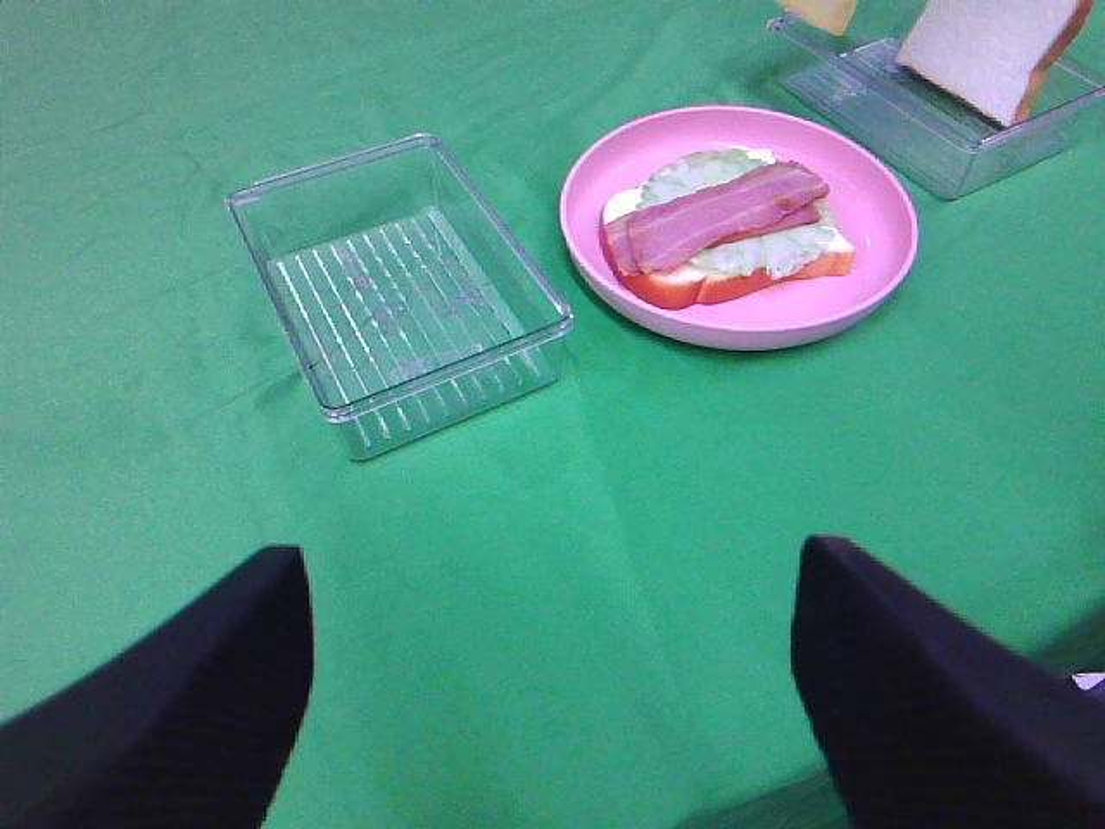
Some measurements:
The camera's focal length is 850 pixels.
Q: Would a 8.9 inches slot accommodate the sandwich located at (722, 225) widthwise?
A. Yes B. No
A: A
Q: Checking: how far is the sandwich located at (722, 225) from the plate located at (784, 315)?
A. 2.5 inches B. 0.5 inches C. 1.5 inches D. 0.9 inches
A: A
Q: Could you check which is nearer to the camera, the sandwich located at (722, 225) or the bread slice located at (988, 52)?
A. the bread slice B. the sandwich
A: B
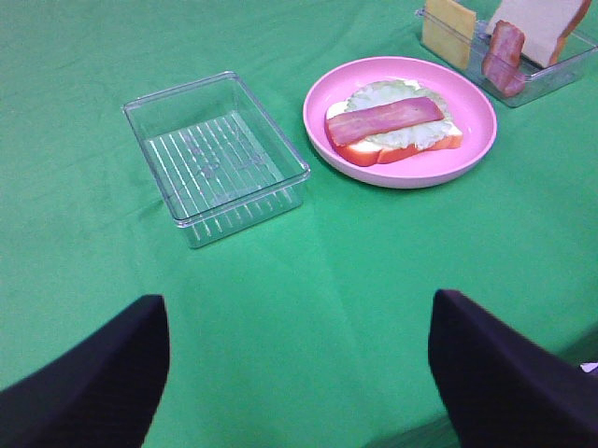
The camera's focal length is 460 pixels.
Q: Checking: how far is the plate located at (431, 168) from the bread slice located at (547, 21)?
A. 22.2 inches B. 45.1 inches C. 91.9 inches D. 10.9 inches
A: D
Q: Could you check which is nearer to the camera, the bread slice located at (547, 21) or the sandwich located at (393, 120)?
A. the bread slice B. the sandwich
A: B
